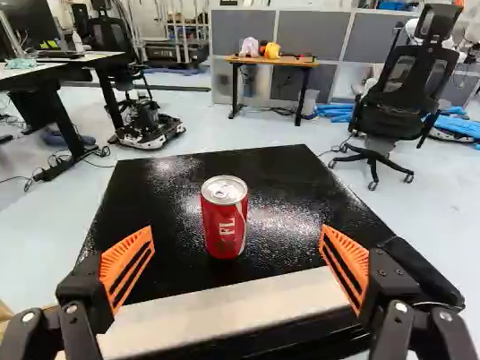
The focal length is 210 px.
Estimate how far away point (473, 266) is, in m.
1.191
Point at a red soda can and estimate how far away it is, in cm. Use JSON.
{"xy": [224, 192], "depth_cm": 25.2}
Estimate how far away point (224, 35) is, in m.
2.727
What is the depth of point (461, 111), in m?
2.630
